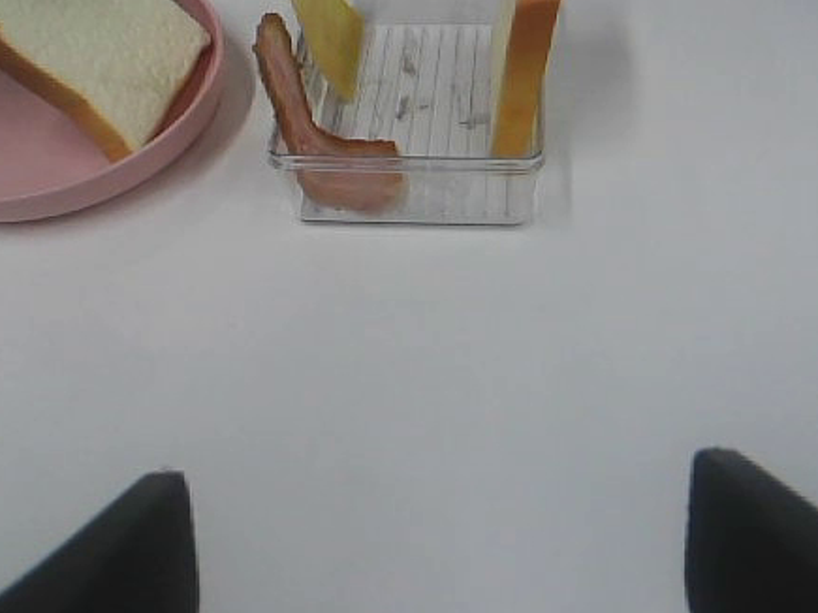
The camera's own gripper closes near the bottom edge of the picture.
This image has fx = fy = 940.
What's the sideways correction so the jaws line up with the bacon strip? Tell me briefly.
Around 2.7 cm left.
Estimate the distance between the camera and the bacon strip. Answer in a sentence.
It's 46.4 cm away.
Do I correct left or right to get aligned with the bread at pixel (79, 25)? Tell me briefly.
Left.
In the tool frame, what's the up-or-down component of the offset to the bread at pixel (79, 25) from the tool axis? Tell me briefly.
Roughly 2.7 cm up.
